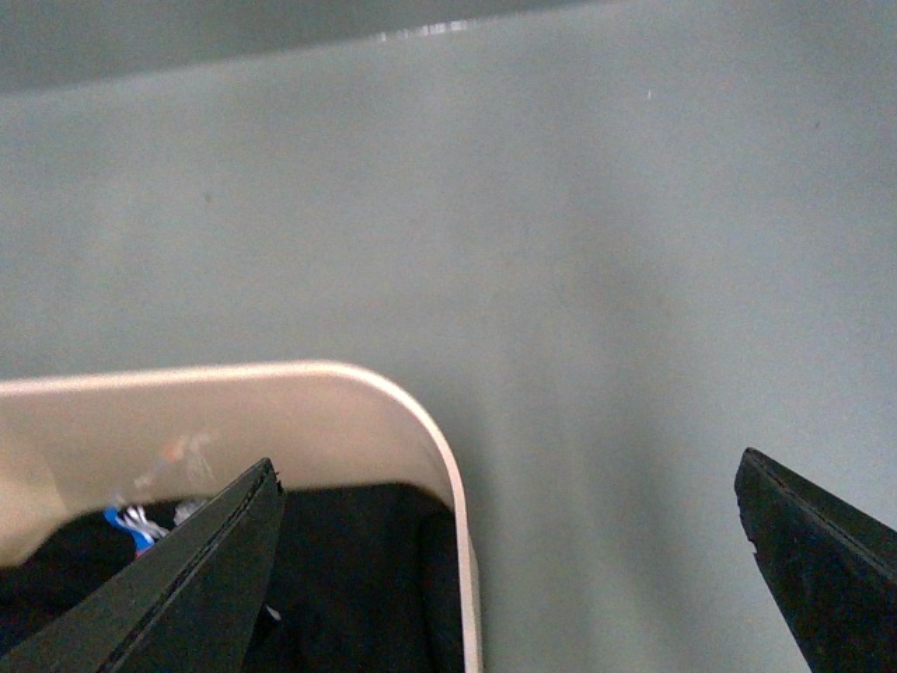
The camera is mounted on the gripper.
The range from the camera to the black garment at x=362, y=589 is 26.4 cm.
The left-right offset of the black garment at x=362, y=589 with respect to the end effector is 4.9 cm to the left.
